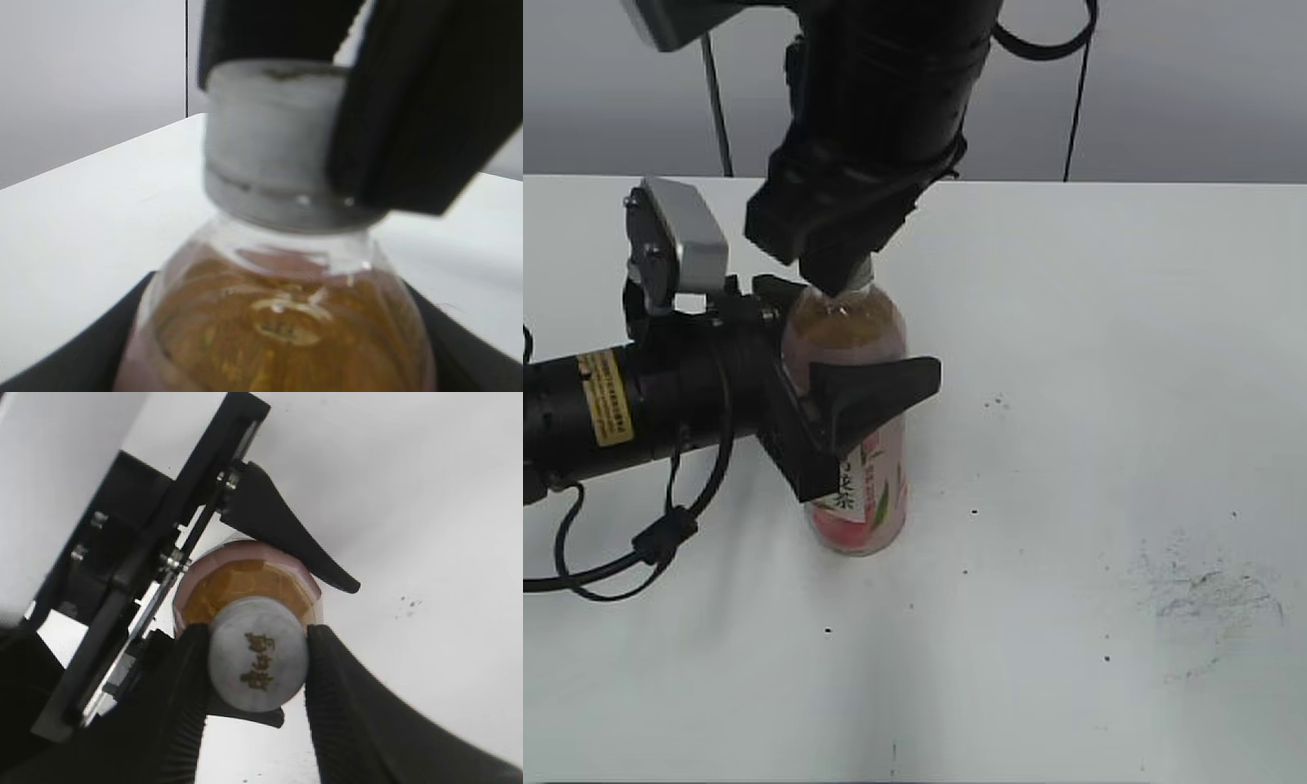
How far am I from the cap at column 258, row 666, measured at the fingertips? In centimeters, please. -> 1.7 cm
